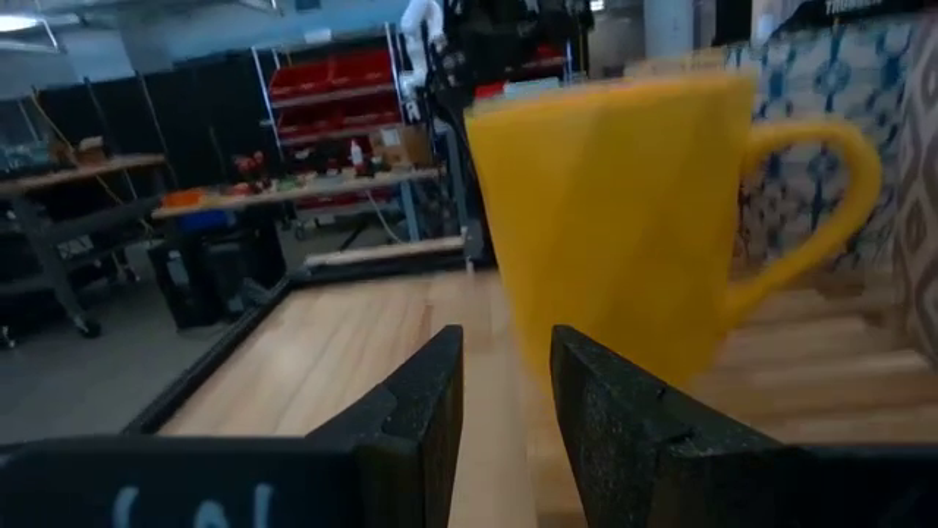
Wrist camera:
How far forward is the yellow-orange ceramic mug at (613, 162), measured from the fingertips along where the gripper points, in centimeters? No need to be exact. The approach depth from the fingertips to the yellow-orange ceramic mug at (613, 162) is about 3 centimeters.
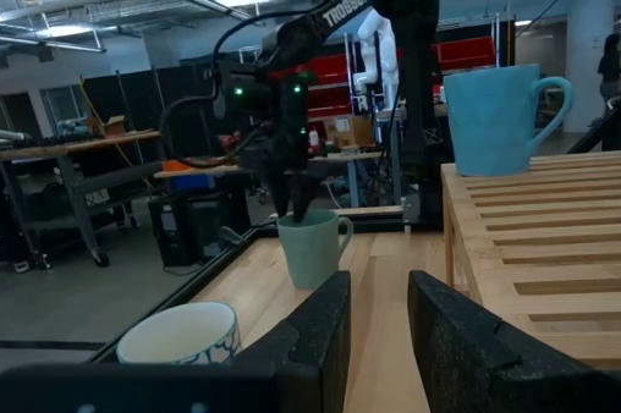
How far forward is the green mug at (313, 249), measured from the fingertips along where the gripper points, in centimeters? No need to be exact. The approach depth from the fingertips to the green mug at (313, 249) is about 41 centimeters.
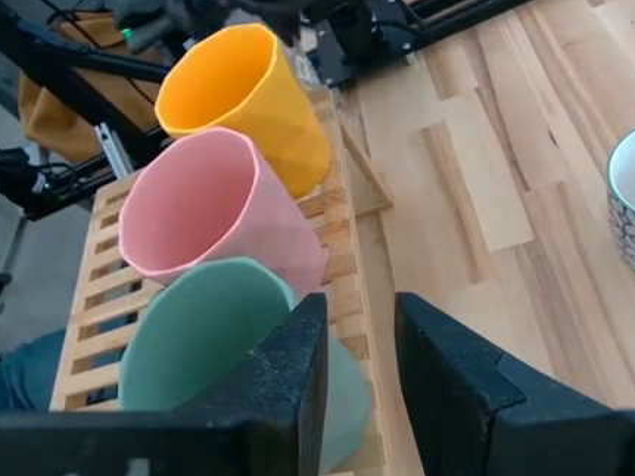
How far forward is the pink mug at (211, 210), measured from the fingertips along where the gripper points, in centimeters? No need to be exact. The approach depth from the fingertips to the pink mug at (211, 210) is about 18 centimeters.
